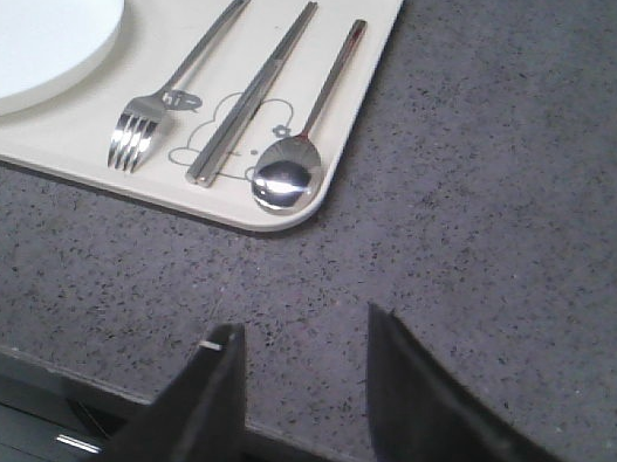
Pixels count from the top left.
Question: How far back from the lens is the surface at 123,367? A rough figure will do.
Answer: around 10 inches

Question: How far back from the lens is the surface at 434,63? A rough figure will do.
Answer: around 15 inches

Question: How far back from the lens is the surface at 514,27? A rough figure will do.
Answer: around 16 inches

Question: How far back from the lens is the surface at 54,353? A rough figure will do.
Answer: around 10 inches

Question: How far back from the lens is the surface at 275,344? A rough figure will do.
Answer: around 11 inches

Question: How far back from the lens is the surface at 417,269? A rough figure will do.
Answer: around 12 inches

Question: camera to the surface at 484,274 distance pls
A rough figure will do.
Answer: around 12 inches

